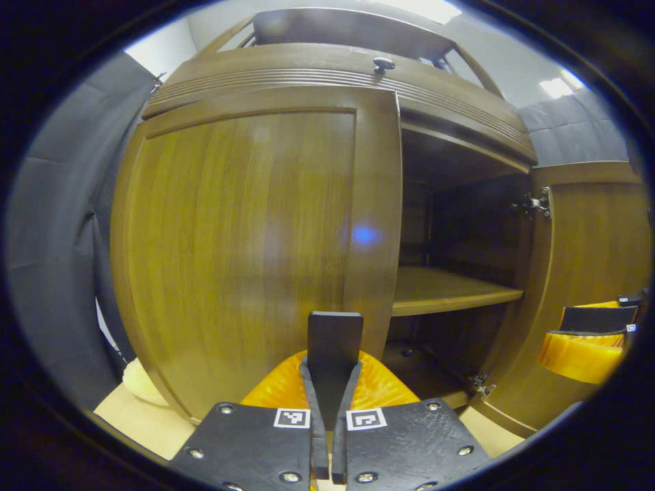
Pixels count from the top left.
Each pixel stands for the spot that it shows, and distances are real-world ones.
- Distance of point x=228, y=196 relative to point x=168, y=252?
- 8.0 centimetres
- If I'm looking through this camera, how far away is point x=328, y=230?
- 14.8 centimetres
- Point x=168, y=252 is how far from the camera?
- 15.3 centimetres
